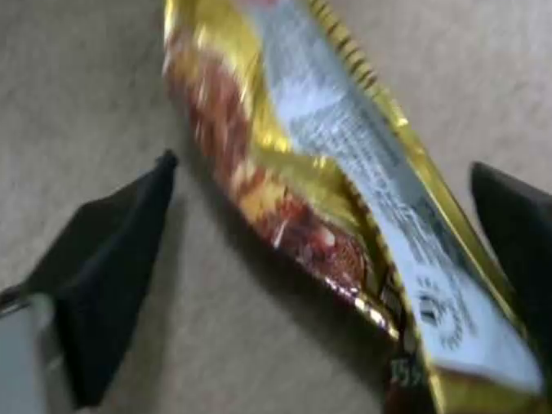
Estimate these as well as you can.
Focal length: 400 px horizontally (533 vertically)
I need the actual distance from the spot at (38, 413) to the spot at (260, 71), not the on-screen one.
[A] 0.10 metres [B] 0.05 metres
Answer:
[A] 0.10 metres
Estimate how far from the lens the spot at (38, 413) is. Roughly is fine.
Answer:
0.06 metres
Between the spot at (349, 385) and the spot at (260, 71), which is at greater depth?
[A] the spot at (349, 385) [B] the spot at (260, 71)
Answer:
[B] the spot at (260, 71)
